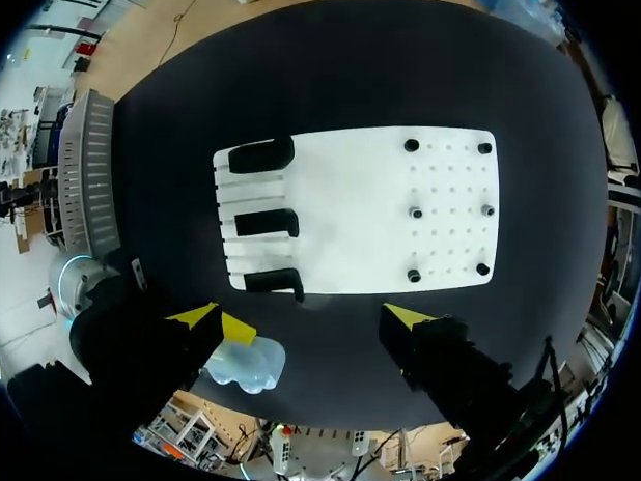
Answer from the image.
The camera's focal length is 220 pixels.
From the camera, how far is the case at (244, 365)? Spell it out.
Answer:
Ten centimetres
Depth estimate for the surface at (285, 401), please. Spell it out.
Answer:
Twenty-nine centimetres
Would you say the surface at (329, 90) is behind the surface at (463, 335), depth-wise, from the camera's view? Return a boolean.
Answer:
True
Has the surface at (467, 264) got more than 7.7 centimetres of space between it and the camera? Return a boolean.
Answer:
True
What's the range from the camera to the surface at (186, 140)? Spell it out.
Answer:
Twenty-one centimetres
